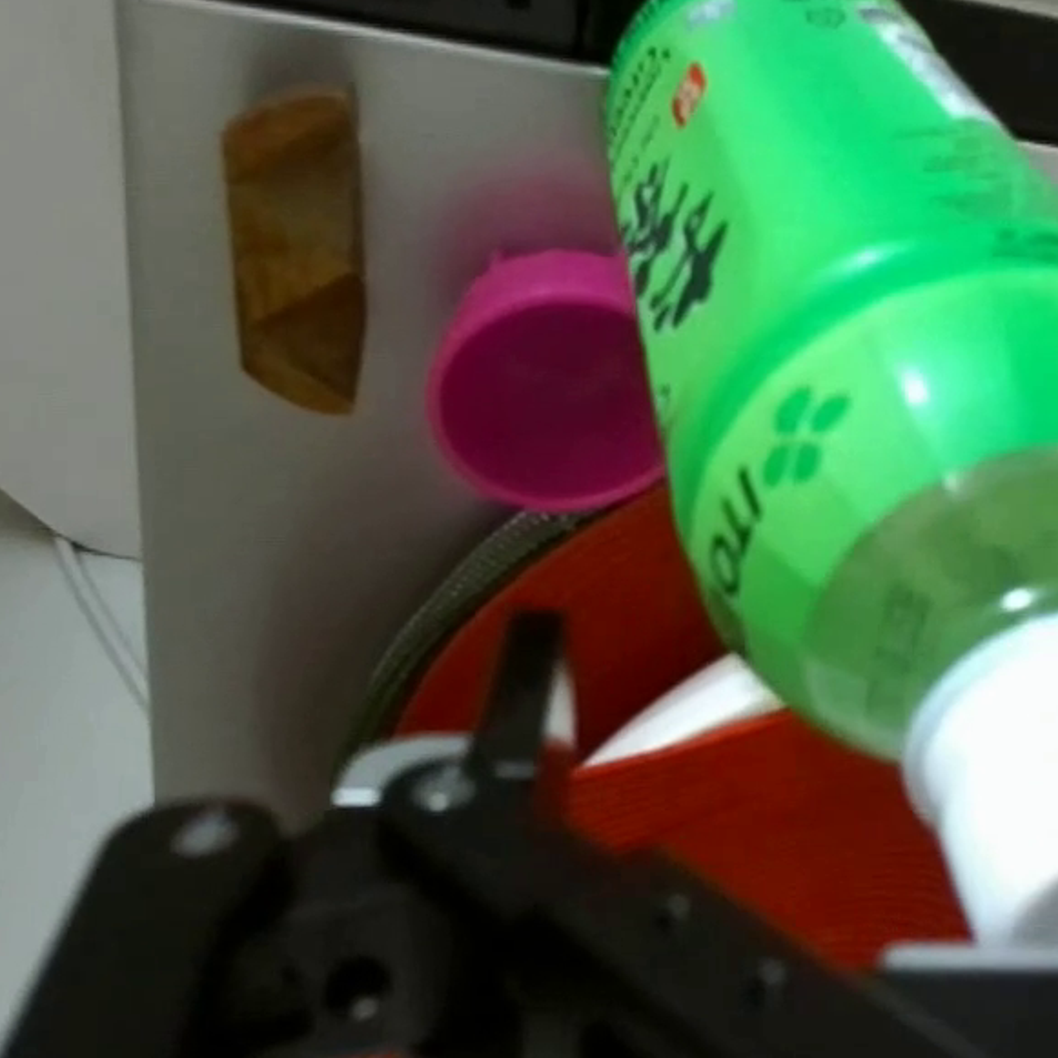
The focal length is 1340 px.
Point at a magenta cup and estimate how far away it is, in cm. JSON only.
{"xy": [543, 379], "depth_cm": 28.1}
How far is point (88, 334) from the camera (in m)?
0.648
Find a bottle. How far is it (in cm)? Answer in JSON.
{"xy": [915, 323], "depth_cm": 14.0}
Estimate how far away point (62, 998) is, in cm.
9.0
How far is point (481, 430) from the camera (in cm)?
28.8
